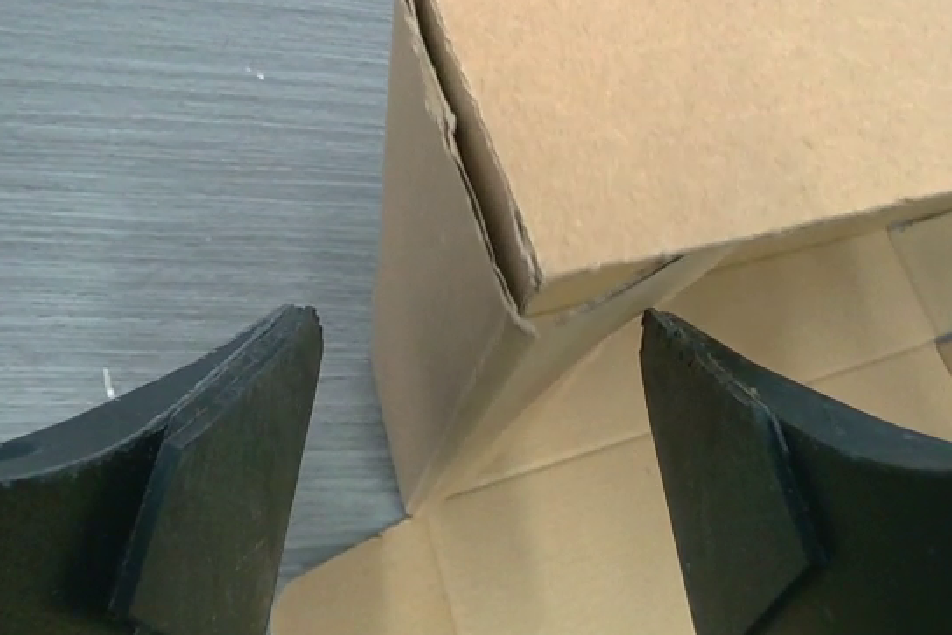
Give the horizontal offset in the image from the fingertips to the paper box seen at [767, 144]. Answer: 0.044 m to the right
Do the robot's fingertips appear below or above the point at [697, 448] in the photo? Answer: above
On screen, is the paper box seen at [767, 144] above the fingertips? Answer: yes
